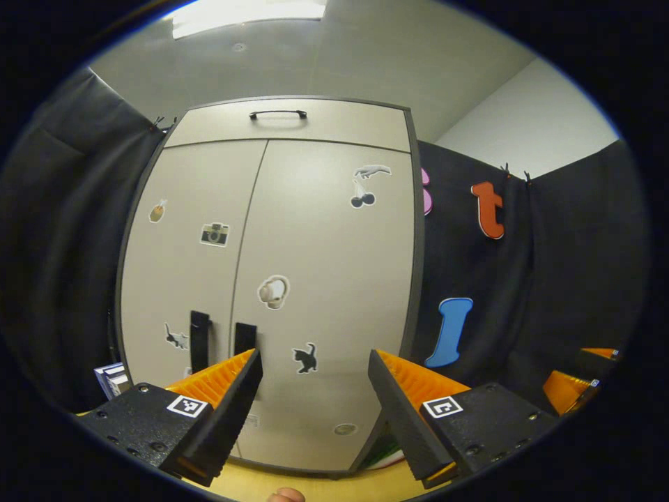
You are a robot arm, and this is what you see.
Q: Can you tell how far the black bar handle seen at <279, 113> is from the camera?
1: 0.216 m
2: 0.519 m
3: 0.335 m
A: 3
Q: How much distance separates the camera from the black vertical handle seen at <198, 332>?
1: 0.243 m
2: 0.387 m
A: 1
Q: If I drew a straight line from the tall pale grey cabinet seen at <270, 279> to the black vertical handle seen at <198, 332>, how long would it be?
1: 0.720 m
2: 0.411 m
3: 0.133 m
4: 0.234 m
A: 3
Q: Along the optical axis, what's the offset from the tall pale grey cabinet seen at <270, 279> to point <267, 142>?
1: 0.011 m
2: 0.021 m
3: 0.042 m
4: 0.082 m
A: 3
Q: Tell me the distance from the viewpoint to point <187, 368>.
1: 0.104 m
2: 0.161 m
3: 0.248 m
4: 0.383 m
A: 3
